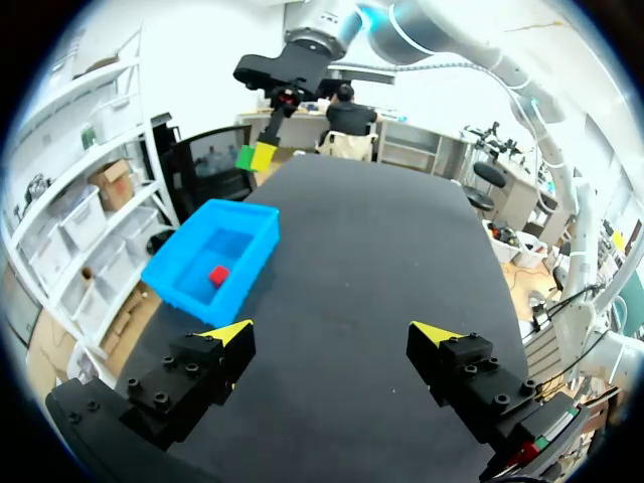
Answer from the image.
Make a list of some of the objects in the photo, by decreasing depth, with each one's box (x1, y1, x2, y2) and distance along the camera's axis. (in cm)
- beige chair: [316, 131, 378, 162]; 168.3 cm
- white storage bin: [482, 219, 520, 264]; 130.8 cm
- black stool: [463, 162, 506, 212]; 120.8 cm
- blue plastic bin: [142, 199, 280, 328]; 41.5 cm
- red cube: [208, 266, 229, 289]; 30.2 cm

